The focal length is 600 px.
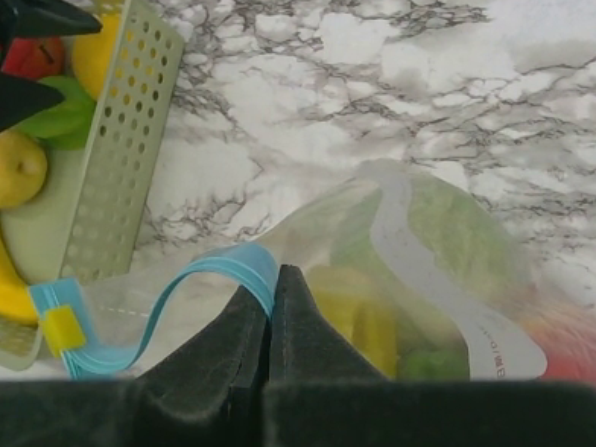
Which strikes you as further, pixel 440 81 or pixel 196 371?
pixel 440 81

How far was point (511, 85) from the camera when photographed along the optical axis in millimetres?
386

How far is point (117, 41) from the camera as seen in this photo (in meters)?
0.426

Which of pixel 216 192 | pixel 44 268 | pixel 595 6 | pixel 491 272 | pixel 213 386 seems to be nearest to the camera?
pixel 213 386

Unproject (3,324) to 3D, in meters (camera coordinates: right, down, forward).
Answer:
(-0.241, 0.083, 0.490)

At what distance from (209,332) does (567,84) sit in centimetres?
34.4

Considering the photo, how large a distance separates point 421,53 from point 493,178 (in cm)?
10.4

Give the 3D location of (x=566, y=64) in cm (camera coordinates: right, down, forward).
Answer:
(17.1, -10.1, 37.4)

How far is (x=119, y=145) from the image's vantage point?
0.447 metres

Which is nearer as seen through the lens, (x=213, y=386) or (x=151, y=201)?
(x=213, y=386)

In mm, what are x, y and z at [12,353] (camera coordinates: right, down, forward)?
(-199, 91, 419)

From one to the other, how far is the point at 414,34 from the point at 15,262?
1.298ft

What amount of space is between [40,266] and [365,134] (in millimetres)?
310

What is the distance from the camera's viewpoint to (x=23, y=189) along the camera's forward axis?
51.1 centimetres

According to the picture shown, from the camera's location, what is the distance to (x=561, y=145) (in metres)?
0.367

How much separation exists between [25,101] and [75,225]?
0.113 metres

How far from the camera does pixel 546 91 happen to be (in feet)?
1.234

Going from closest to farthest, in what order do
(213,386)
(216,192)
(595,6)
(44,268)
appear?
1. (213,386)
2. (595,6)
3. (216,192)
4. (44,268)

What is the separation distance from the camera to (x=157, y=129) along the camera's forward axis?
491 millimetres

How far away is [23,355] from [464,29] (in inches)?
14.94

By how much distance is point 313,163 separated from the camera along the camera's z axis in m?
0.437

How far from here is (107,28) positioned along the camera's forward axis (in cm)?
46.5

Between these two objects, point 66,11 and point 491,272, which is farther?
point 66,11
